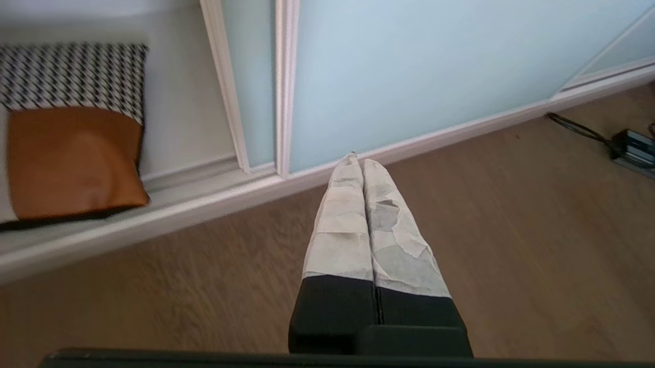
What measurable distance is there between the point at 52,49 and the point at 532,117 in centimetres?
126.0

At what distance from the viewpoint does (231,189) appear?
0.707 m

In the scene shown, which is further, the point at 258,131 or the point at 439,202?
the point at 439,202

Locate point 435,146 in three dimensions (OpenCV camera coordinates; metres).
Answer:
(0.296, -0.108, 0.907)

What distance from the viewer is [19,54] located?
1.987ft

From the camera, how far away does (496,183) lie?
92.8cm

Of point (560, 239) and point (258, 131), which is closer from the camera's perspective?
point (258, 131)

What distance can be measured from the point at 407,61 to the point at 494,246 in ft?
1.845

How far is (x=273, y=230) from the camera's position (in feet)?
2.479

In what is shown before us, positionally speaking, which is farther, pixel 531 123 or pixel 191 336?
pixel 531 123

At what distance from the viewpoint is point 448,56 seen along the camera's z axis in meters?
0.566

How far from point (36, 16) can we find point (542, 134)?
1.398 meters

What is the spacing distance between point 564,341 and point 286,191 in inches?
29.30

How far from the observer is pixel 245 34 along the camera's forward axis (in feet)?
1.342

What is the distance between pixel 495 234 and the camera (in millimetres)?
857

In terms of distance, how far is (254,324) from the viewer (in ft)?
2.197

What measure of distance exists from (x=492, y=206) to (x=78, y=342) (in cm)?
98.1

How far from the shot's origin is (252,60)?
45.1 cm

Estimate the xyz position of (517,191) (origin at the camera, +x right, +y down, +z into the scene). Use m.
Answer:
(0.537, 0.016, 0.929)

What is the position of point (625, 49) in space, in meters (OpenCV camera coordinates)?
(0.787, -0.361, 0.860)

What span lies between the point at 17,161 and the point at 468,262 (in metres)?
0.927
